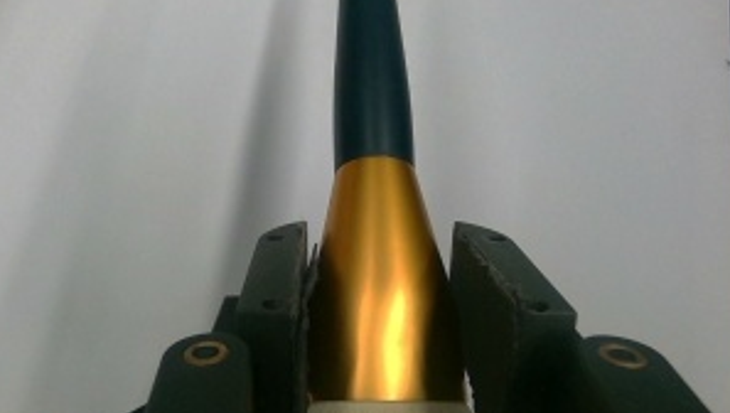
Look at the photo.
### Which of the surface at (205, 173) or the surface at (340, 362) is the shorter distance from the camera?
The surface at (340, 362).

### Which of the surface at (109, 397) or the surface at (522, 89) is the shorter distance from the camera?
The surface at (109, 397).

### Compute the depth of the surface at (1, 271) in camera coordinates. Report lengths in millimeters.
187 mm.

